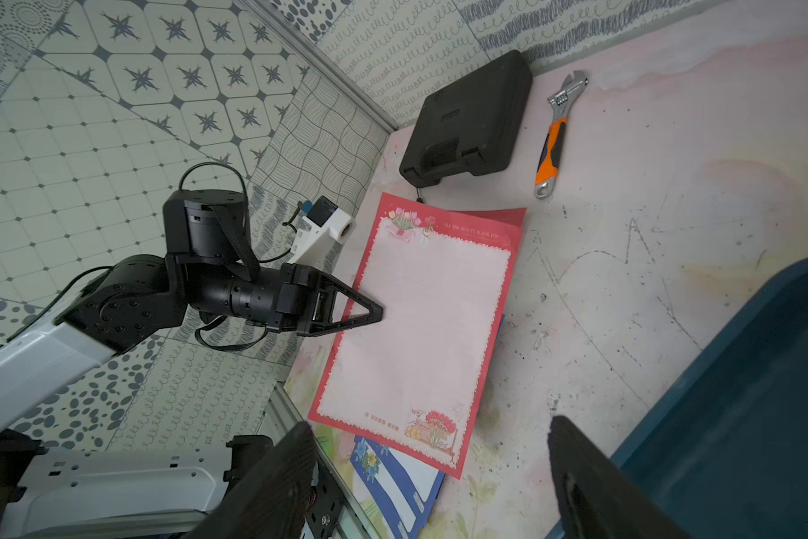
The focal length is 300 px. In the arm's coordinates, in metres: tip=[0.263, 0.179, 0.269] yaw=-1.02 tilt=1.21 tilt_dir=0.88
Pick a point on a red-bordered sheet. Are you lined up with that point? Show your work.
Red-bordered sheet: pixel (399, 391)
Going straight down, the gripper lands at: (628, 476)
Gap right in the image ~ -0.170 m
Gap up in the image ~ 0.069 m
Image right, in the arm's axes = (cos(yaw), sin(yaw)) = (cos(-1.02), sin(-1.02)) = (0.523, -0.852)
Image up, in the arm's axes = (-sin(yaw), cos(yaw)) = (0.852, 0.523)
Move = gap right * image right + gap up * image up = -0.170 * (0.523, -0.852) + 0.069 * (0.852, 0.523) = (-0.030, 0.181) m
Goal = tip + move = (0.263, 0.179) + (-0.030, 0.181) = (0.233, 0.360) m
Distance to move = sqrt((-0.030)**2 + 0.181**2) = 0.183 m
Lined up (within 0.02 m)? 0.183 >= 0.02, so no
